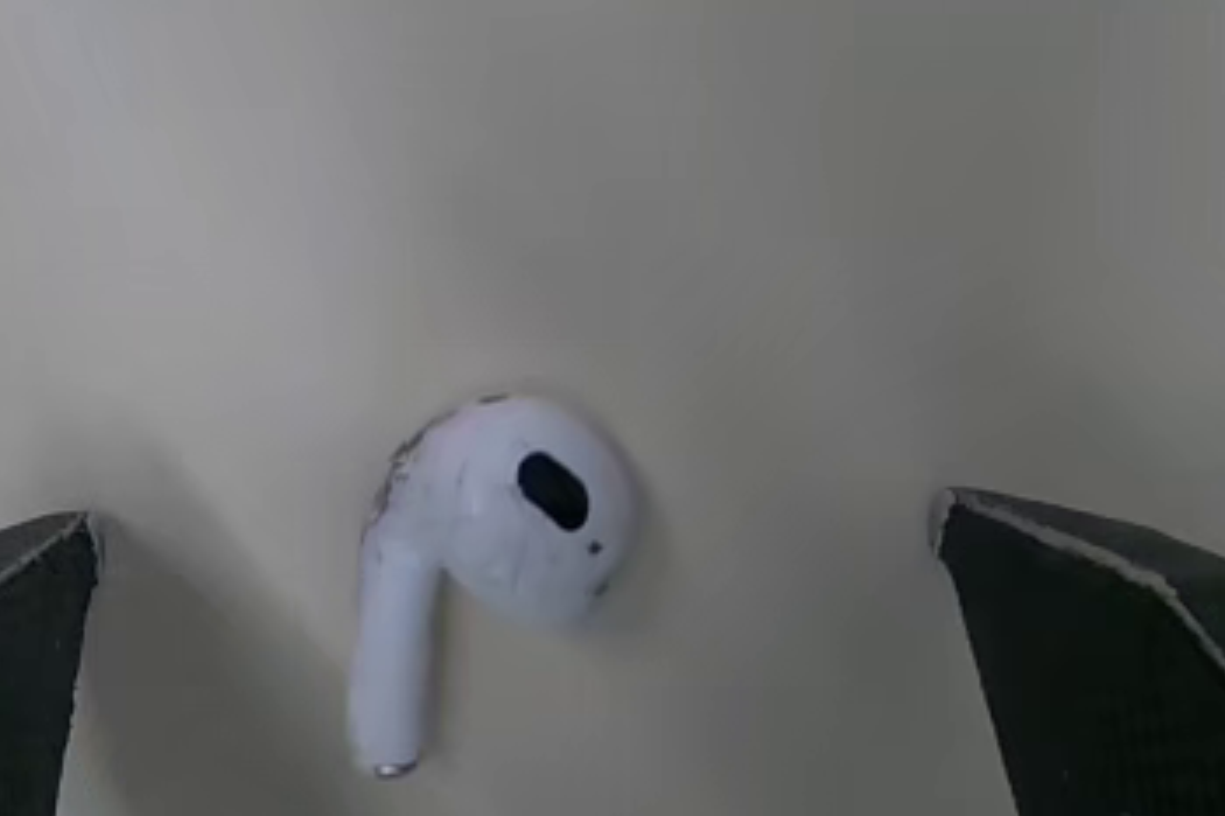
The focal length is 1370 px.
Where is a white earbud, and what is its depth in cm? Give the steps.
Location: (470, 565)
Opposite edges: (352, 657), (604, 434)
Size in pixels = sqrt((604 - 352)^2 + (657 - 434)^2) = 337 px
True size ≈ 2.5 cm
Depth = focal length * true size / size in pixels = 1370 * 2.5 / 337 = 10.2 cm
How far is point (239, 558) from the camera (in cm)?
10.4
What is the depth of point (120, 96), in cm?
9.9
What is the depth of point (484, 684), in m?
0.105
